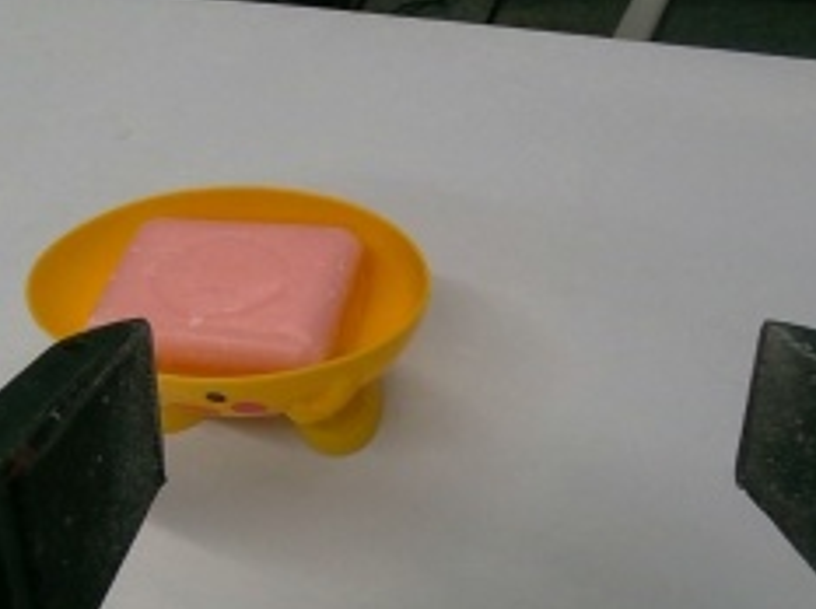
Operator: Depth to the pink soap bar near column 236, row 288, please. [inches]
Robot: 8.8 inches
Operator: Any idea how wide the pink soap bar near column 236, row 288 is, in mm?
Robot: 73 millimeters
